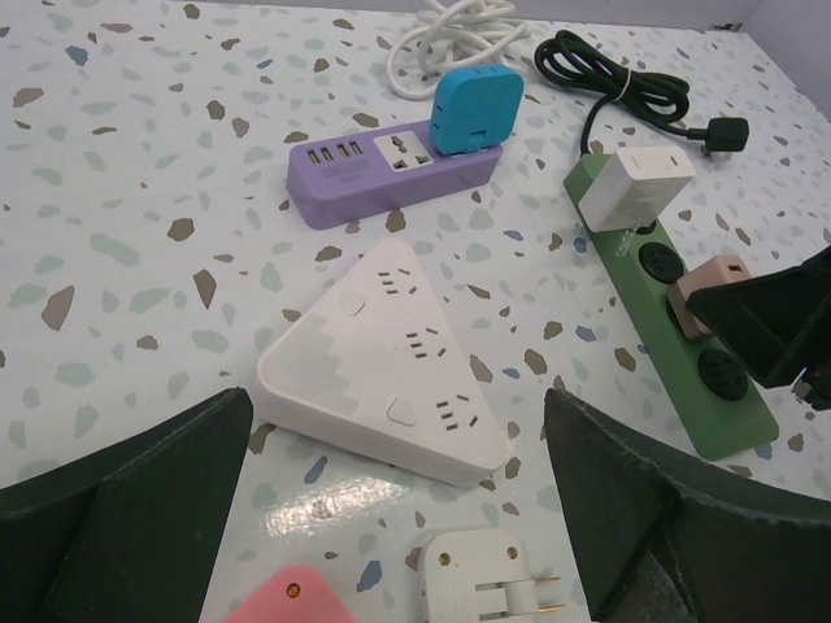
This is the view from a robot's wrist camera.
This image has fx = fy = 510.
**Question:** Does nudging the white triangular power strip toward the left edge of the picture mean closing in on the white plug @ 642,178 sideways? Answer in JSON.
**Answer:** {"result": "no"}

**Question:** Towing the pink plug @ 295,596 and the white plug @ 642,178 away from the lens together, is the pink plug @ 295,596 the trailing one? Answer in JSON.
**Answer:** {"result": "yes"}

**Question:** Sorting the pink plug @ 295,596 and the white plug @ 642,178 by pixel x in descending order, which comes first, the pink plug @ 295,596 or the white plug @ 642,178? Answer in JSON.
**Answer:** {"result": "the white plug"}

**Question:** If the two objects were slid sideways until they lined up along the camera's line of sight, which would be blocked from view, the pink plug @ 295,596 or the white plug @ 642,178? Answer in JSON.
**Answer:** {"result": "the white plug"}

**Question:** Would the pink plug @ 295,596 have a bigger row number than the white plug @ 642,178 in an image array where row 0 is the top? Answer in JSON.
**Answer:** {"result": "yes"}

